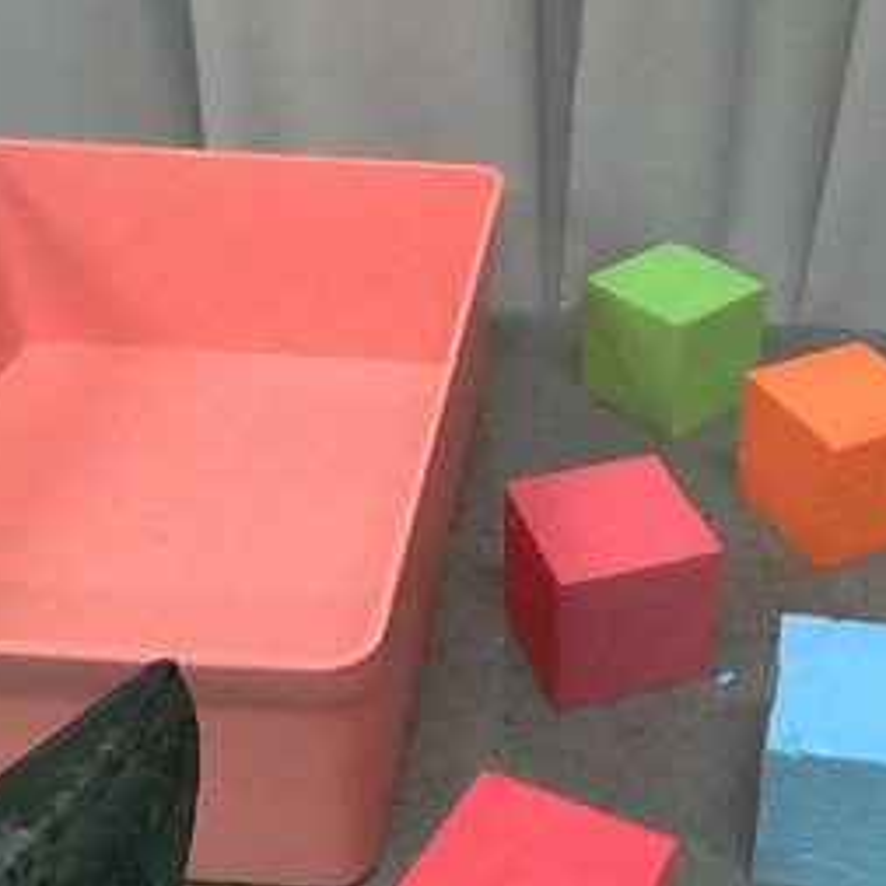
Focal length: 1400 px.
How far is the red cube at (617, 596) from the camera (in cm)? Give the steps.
Real size ≈ 8.1 cm
Edges: (592, 468), (637, 691)
Apparent size = √((637 − 592)² + (691 − 468)²) = 227 px
Distance from the camera = focal length × real size ÷ apparent size = 1400 × 8.1 ÷ 227 = 50.0 cm
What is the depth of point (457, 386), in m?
0.523
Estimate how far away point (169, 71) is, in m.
0.717
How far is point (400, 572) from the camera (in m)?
0.405
